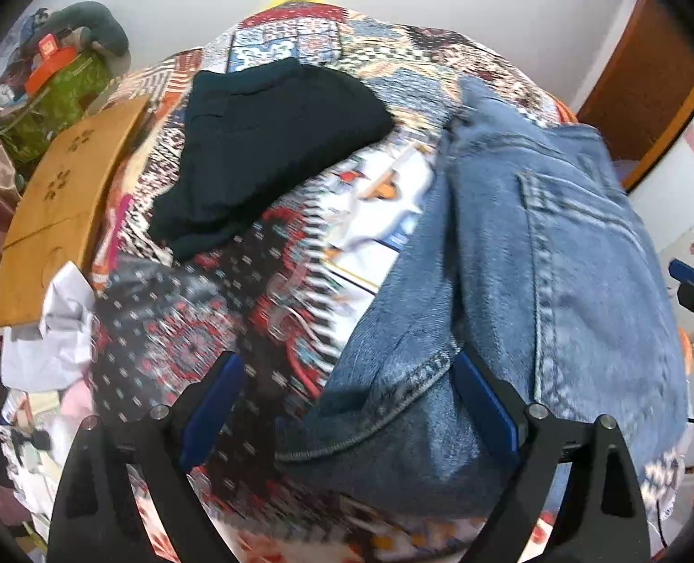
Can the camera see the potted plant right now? No.
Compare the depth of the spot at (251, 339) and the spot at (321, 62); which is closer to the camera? The spot at (251, 339).
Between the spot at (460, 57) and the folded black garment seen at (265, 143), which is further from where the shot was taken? The spot at (460, 57).
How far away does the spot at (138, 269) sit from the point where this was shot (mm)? 224 millimeters.
